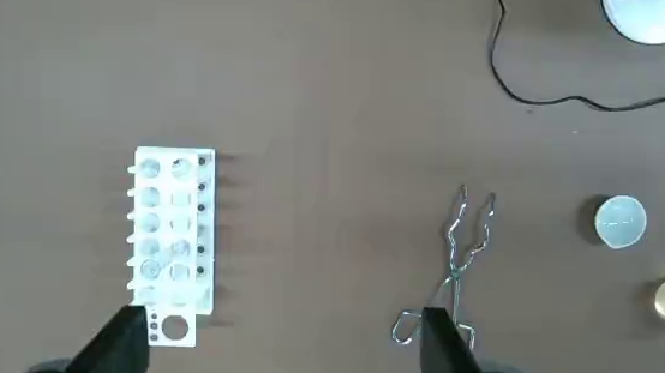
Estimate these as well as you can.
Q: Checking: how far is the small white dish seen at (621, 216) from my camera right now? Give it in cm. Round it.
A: Approx. 59 cm.
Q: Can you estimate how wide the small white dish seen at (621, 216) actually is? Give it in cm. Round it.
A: Approx. 7 cm.
